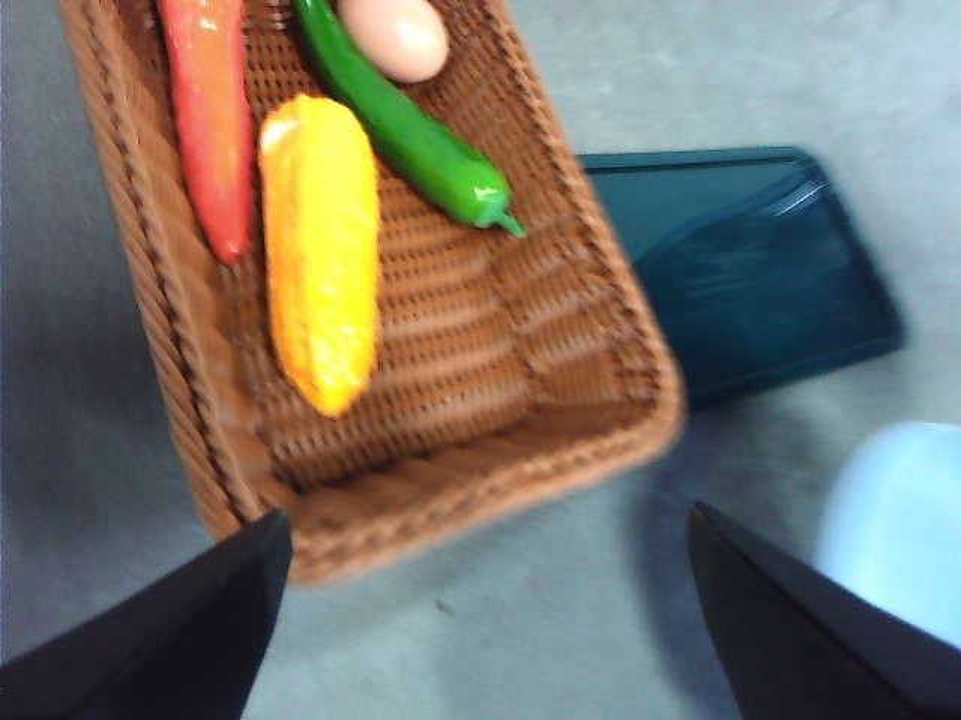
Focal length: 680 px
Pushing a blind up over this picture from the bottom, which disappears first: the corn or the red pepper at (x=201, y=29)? the corn
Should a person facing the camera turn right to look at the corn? yes
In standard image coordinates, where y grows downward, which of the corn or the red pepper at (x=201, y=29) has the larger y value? the corn
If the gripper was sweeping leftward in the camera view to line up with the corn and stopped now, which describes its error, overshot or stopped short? stopped short
